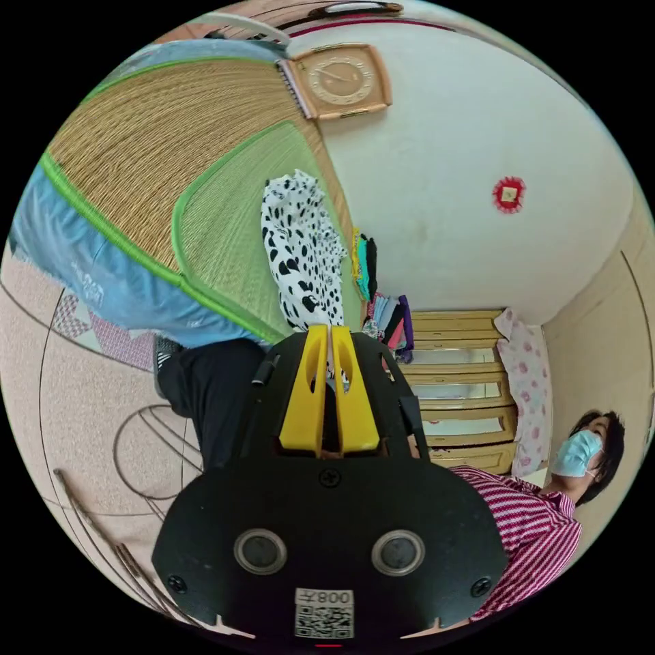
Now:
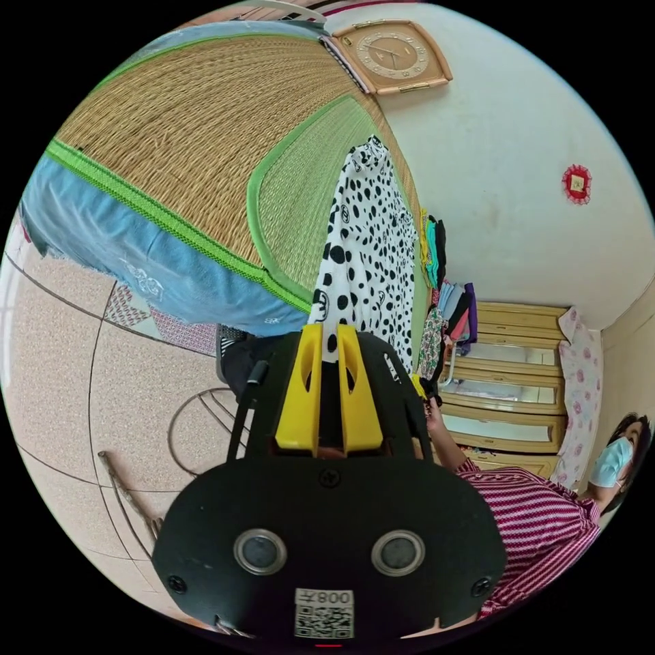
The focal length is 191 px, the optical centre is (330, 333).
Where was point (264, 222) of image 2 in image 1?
[184, 237]
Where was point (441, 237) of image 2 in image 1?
[372, 254]
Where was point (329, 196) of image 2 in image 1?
[248, 215]
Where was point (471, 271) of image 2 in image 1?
[401, 284]
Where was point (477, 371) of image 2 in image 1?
[419, 375]
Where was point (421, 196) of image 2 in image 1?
[353, 216]
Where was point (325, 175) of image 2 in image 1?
[247, 196]
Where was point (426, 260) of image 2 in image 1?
[357, 275]
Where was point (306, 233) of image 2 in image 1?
[223, 246]
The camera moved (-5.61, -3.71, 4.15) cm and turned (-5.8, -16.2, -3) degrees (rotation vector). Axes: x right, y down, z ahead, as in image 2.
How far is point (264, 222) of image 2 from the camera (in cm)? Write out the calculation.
Match in image 1: (184, 237)
Lens distortion: too large to triangulate
Estimated depth ≈ 18.1 cm
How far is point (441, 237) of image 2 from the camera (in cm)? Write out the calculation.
Match in image 1: (372, 254)
Lens distortion: too large to triangulate
Estimated depth ≈ 93.4 cm
